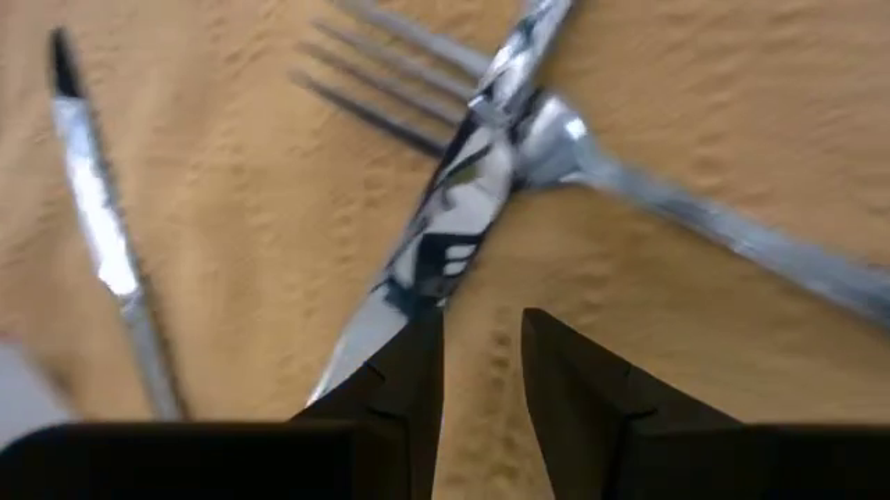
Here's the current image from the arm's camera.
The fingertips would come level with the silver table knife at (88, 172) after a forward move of 7.2 centimeters.
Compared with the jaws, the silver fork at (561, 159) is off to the right.
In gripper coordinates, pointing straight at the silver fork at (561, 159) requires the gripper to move up.
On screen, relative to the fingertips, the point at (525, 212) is higher.
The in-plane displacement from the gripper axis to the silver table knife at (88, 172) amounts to 14.6 centimeters left and 2.3 centimeters up.
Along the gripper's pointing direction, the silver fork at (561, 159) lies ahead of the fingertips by 1.1 centimeters.
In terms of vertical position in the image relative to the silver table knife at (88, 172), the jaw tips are further down.
